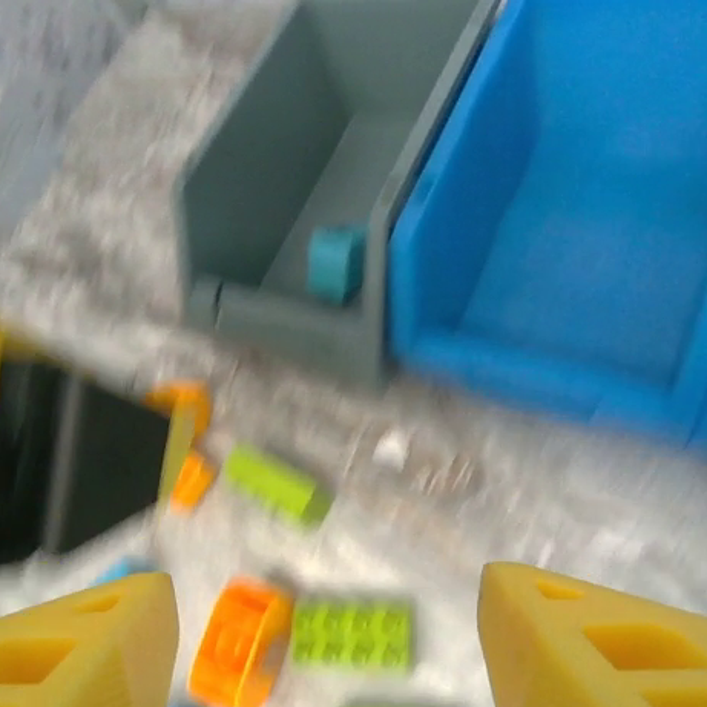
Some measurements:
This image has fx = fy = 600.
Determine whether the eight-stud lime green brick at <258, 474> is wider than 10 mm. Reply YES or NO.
YES.

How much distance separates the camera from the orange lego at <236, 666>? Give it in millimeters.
About 304 mm.

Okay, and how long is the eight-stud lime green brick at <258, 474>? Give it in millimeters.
It's about 68 mm long.

